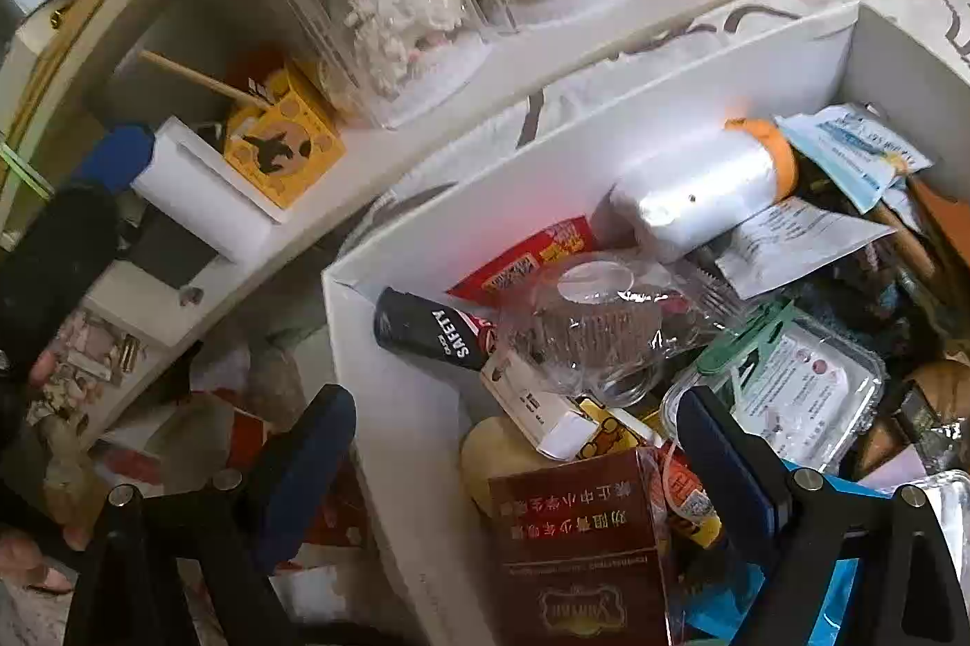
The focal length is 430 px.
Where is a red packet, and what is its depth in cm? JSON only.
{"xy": [566, 238], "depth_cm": 18.8}
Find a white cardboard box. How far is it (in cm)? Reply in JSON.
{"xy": [416, 410], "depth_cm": 16.7}
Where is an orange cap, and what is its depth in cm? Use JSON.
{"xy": [765, 132], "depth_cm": 16.7}
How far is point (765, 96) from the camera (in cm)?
17.6
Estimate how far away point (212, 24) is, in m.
0.39
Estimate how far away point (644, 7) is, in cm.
33.1
